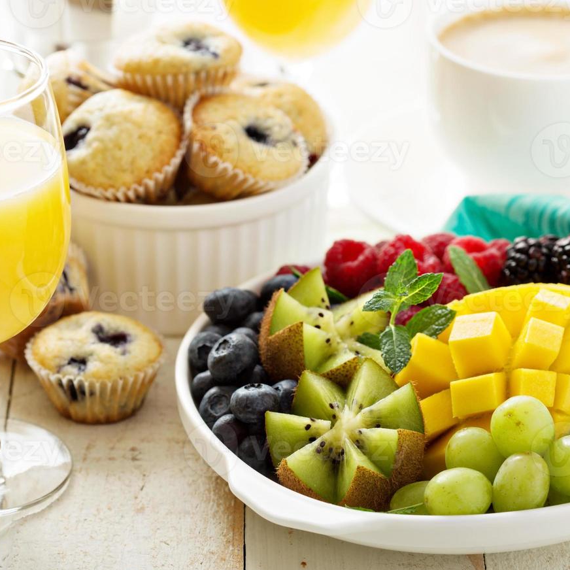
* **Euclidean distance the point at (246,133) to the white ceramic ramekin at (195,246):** 5.7 cm
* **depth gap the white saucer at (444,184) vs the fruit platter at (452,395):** 23.5 cm
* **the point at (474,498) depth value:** 56.3 cm
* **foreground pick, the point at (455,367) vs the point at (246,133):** The point at (455,367)
